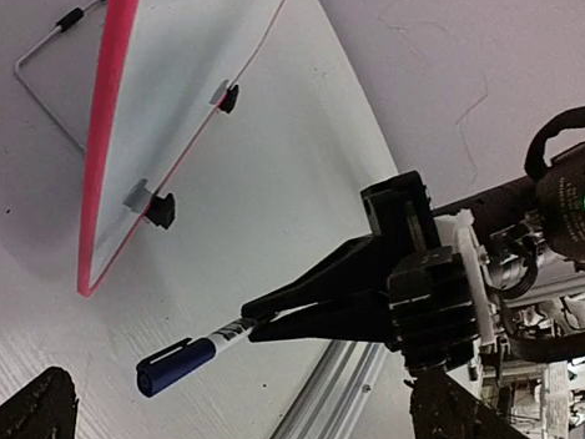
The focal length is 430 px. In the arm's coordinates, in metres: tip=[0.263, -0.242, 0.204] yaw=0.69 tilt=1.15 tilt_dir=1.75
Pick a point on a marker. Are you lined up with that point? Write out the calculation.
Marker: at (181, 358)
Where the gripper would land if lowered vertically: (5, 361)
Gap right in the picture ~ 0.035 m
Gap up in the picture ~ 0.011 m
Picture right, in the arm's axes = (cos(yaw), sin(yaw)) = (cos(0.69), sin(0.69)) = (0.771, 0.637)
Picture up, in the arm's axes = (-sin(yaw), cos(yaw)) = (-0.637, 0.771)
Move = gap right * picture right + gap up * picture up = 0.035 * (0.771, 0.637) + 0.011 * (-0.637, 0.771) = (0.020, 0.031) m
Target = tip + move = (0.263, -0.242) + (0.020, 0.031) = (0.283, -0.211) m
Distance to move = sqrt(0.020**2 + 0.031**2) = 0.037 m
Lined up (within 0.02 m)? 0.037 >= 0.02, so no
